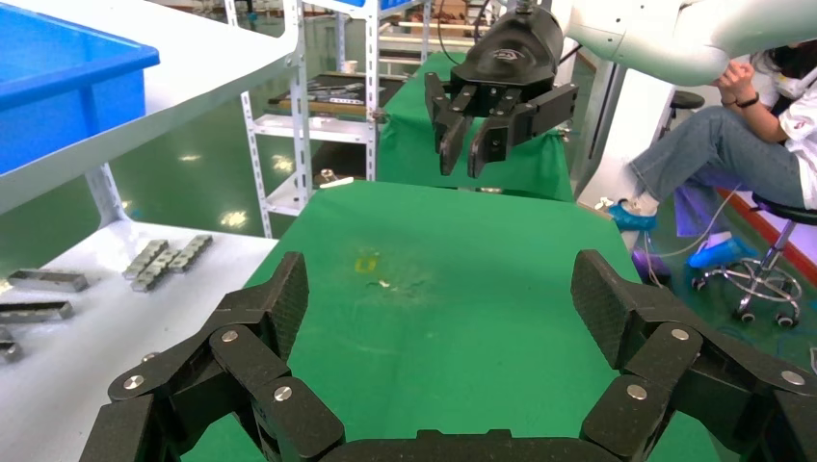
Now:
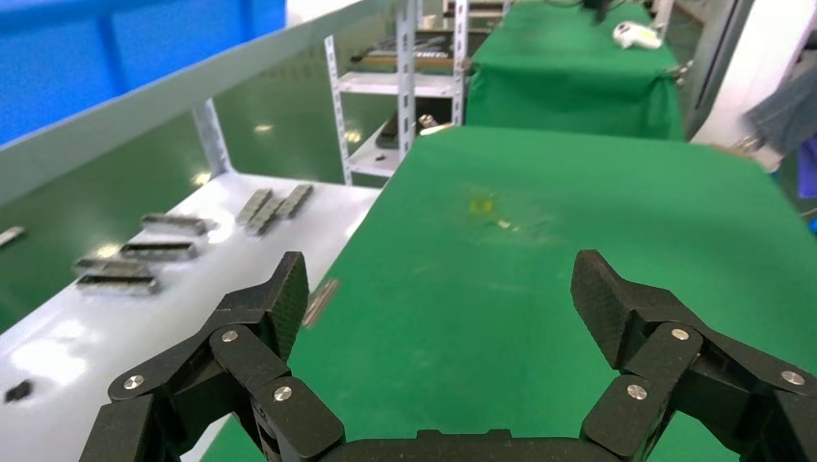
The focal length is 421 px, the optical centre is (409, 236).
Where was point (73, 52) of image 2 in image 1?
out of view
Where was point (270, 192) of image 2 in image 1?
[164, 244]
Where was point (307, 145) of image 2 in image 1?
[228, 180]
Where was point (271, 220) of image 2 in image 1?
[162, 275]
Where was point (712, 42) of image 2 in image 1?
[598, 101]
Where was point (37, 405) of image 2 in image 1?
out of view
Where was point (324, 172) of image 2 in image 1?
[244, 209]
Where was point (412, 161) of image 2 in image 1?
[307, 216]
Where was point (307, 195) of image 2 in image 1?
[205, 247]
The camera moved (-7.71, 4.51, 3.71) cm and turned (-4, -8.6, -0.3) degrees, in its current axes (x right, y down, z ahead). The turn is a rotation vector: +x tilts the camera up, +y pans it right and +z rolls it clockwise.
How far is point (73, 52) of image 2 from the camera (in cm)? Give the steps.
Same point in image 1: out of view, so can't triangulate
Depth by eye ≈ 21.1 cm
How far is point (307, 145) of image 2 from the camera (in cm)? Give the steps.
Same point in image 1: (228, 180)
Lens distortion: small
With the camera's turn undone = (228, 180) rotated by (4, 8.6, 0.3) degrees = (298, 153)
Shift in x = 298 - 307 = -9 px, too small to triangulate
Depth by eye ≈ 271.5 cm
